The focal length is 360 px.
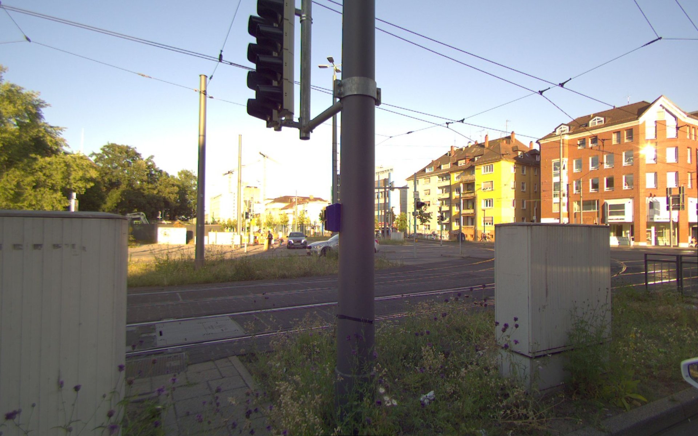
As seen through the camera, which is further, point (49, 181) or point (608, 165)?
point (608, 165)

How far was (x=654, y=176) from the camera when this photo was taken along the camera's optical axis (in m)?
49.3

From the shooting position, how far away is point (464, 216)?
77.2 meters

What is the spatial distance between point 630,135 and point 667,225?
723 inches

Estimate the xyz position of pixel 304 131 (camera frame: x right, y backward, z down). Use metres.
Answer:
(-0.47, -3.57, -0.85)

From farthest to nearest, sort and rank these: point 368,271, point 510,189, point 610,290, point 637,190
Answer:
point 510,189, point 637,190, point 368,271, point 610,290

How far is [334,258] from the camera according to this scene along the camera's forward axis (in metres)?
15.7

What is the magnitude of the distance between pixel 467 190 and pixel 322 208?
75336 millimetres

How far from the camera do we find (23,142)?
48999mm

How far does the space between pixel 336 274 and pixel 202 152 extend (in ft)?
19.8

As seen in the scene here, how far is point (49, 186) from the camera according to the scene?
5523 centimetres

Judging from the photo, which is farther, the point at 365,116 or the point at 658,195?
the point at 658,195

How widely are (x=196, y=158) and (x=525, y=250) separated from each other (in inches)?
448

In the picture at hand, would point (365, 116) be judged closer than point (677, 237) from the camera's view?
Yes

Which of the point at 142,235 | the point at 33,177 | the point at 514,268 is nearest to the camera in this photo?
the point at 514,268

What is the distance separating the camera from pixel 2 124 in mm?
48208

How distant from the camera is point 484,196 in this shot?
69.9m

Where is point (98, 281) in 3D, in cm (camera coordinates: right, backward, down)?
(-618, -873, 141)

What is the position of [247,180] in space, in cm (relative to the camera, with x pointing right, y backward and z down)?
(-1032, -3556, -386)

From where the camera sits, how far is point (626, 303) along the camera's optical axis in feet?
21.8

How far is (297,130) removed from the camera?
3570 millimetres

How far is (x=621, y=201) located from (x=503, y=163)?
2094 cm

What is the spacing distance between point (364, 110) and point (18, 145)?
208 feet
